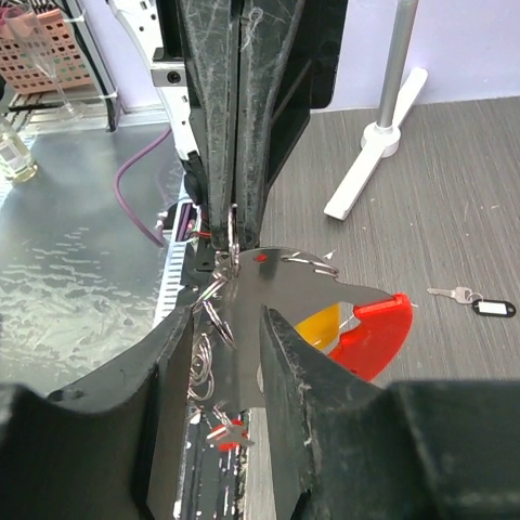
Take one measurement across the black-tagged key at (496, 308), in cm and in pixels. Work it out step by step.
True size ~ 5.0 cm
Edges: (471, 306), (515, 311)
Apparent size = sqrt((515 - 471)**2 + (311 - 306)**2) = 44 px
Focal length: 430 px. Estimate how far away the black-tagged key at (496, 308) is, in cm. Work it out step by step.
Distance from the camera = focal length * true size / apparent size = 430 * 5.0 / 44 = 48.9 cm
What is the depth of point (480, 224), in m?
0.582
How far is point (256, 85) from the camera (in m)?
0.129
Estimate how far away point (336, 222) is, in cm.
62.6
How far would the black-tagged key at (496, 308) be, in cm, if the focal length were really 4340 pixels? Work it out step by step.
Distance from the camera = focal length * true size / apparent size = 4340 * 5.0 / 44 = 493.2 cm
